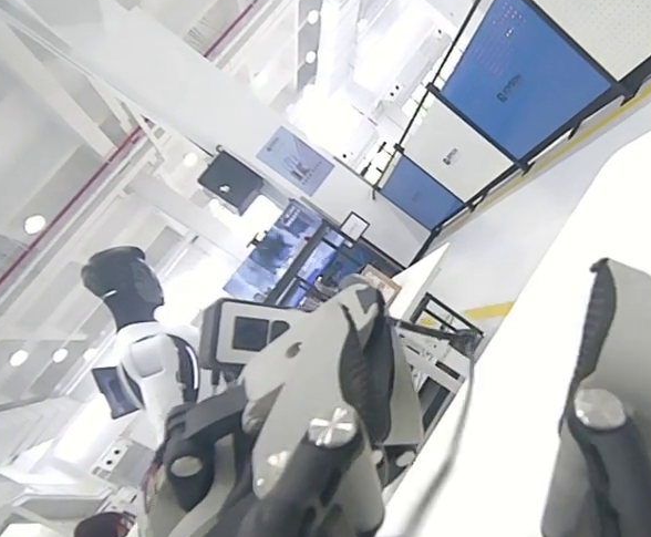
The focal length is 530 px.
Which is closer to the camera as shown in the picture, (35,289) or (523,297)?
(523,297)

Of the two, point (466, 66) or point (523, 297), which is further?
point (466, 66)

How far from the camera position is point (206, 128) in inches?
219.66

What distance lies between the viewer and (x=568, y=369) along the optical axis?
14.60 inches

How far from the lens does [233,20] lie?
766.1cm

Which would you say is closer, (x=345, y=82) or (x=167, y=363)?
(x=167, y=363)

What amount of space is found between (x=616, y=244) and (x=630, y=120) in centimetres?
248.7

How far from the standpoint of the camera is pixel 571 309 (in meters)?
0.43

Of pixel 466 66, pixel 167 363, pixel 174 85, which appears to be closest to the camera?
pixel 167 363

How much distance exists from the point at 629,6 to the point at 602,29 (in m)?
0.19

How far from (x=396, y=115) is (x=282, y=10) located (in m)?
2.12

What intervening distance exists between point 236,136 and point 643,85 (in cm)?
401.2

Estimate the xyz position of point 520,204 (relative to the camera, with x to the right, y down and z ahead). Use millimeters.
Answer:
(1393, -459, 3276)

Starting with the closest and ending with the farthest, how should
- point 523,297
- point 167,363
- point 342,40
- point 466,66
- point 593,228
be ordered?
point 593,228 → point 523,297 → point 167,363 → point 466,66 → point 342,40

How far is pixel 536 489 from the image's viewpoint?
314 millimetres

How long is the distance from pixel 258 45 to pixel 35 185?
3.31 m

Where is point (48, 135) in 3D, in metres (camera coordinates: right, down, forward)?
(-3.032, -1.521, 7.223)

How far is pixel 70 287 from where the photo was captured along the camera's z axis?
26.291 feet

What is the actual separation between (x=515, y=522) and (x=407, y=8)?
7.88 m

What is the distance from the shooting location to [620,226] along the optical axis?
43.5cm

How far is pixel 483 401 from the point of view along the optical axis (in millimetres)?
487

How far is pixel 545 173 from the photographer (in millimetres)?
3160

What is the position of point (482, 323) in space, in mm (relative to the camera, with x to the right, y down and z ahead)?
(869, 291, 2541)
